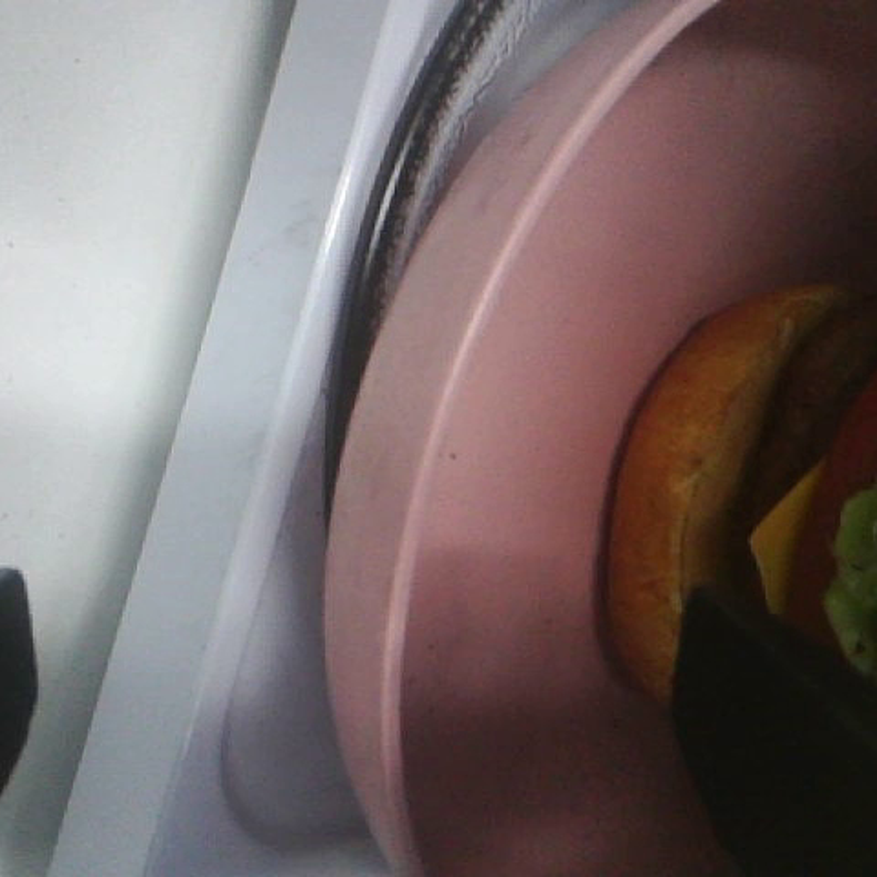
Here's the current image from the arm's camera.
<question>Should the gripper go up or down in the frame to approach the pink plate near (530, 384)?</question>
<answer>up</answer>
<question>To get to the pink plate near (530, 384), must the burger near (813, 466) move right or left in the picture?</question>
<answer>left</answer>
